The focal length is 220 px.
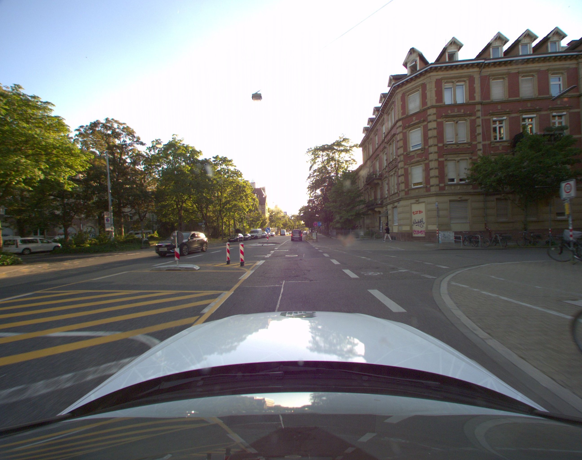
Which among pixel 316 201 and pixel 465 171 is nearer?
pixel 465 171

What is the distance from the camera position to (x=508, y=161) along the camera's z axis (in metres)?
14.1

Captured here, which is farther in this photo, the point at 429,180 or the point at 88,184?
the point at 88,184

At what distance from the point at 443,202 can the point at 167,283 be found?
71.4 ft

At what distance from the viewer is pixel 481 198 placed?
19.2 m

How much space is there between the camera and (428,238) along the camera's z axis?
1991 cm

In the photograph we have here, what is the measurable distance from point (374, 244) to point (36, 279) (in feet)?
66.8

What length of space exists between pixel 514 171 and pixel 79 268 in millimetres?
25651

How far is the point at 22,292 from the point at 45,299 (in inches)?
80.0

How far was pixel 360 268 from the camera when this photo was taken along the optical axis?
28.4ft

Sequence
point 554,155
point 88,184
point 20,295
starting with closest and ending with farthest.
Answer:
1. point 20,295
2. point 554,155
3. point 88,184

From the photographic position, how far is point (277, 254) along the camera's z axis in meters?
14.7

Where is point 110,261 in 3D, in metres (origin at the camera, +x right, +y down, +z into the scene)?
(-11.98, 2.09, 14.11)

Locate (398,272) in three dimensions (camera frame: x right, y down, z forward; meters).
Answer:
(3.59, 1.49, 7.56)

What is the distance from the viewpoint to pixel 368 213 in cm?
3521

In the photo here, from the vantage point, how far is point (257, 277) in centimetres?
712

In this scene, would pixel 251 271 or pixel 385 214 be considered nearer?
pixel 251 271

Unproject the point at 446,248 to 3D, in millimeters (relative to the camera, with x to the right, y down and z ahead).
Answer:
(10608, 1334, 15277)

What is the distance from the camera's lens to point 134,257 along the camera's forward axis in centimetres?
1537

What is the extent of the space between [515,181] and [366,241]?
1244 centimetres

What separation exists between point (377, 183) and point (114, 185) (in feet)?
102

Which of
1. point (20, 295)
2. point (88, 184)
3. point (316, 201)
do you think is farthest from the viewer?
point (316, 201)

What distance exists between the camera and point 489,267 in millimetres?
7909
